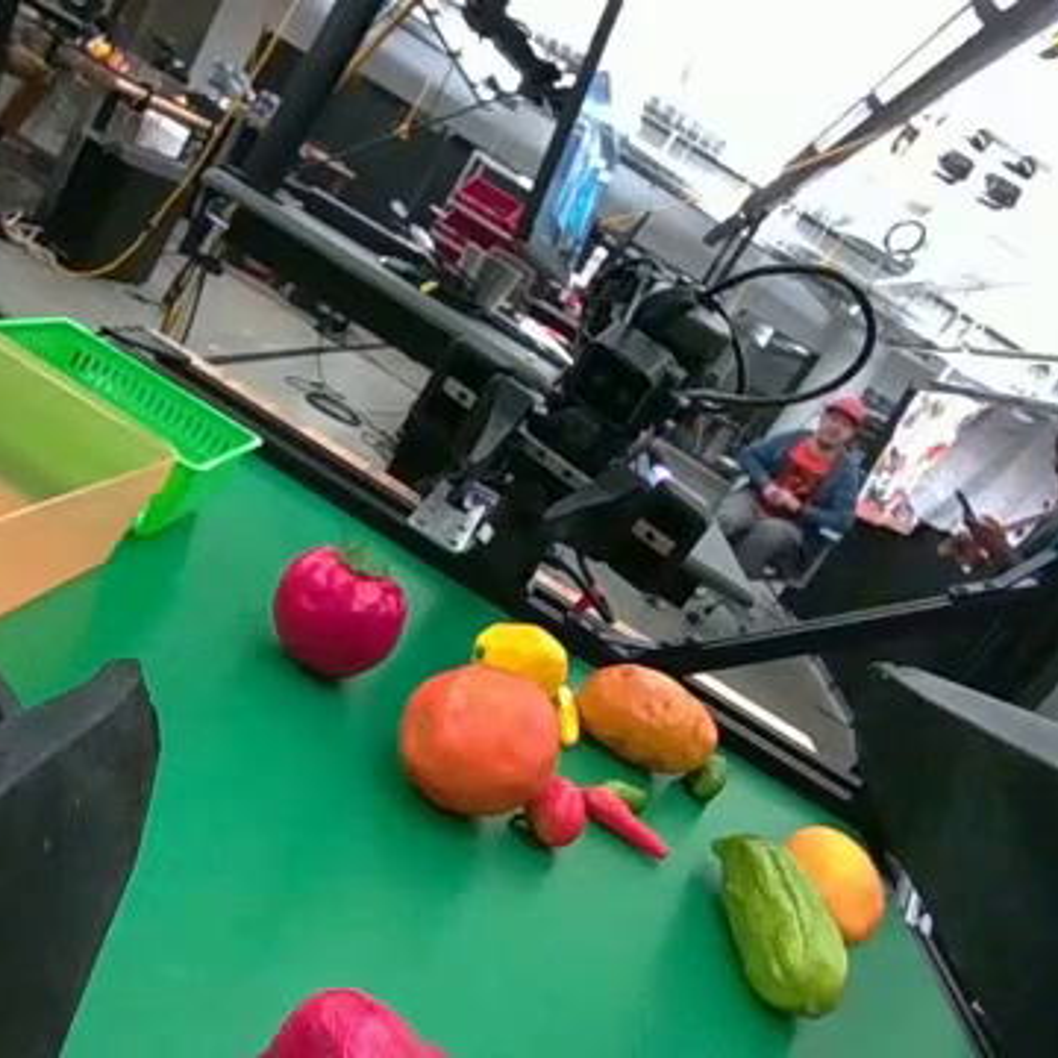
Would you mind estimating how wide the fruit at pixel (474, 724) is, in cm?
7.3
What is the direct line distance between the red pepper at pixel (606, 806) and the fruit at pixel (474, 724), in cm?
13.9
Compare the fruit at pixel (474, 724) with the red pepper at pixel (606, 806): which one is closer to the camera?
fruit
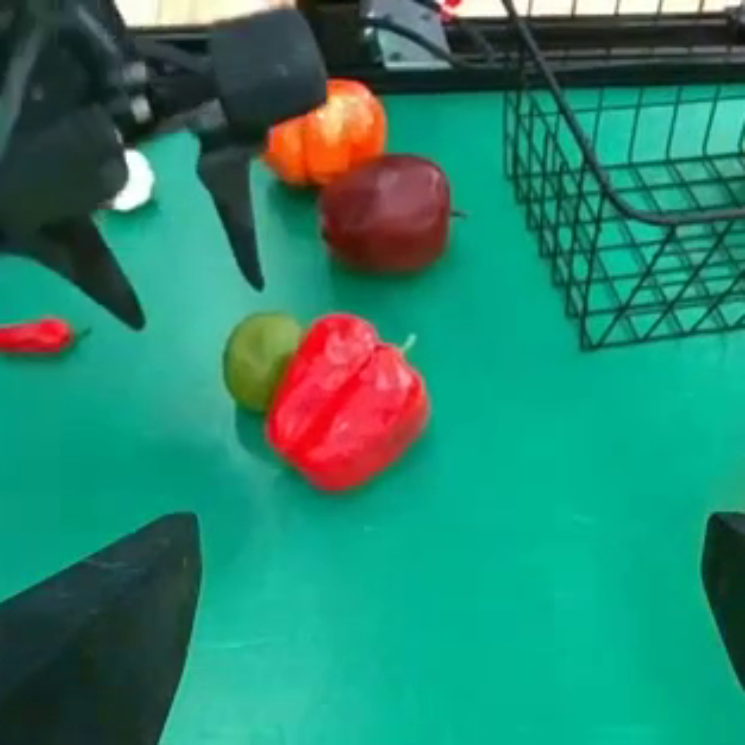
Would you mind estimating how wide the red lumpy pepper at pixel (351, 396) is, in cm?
7.2
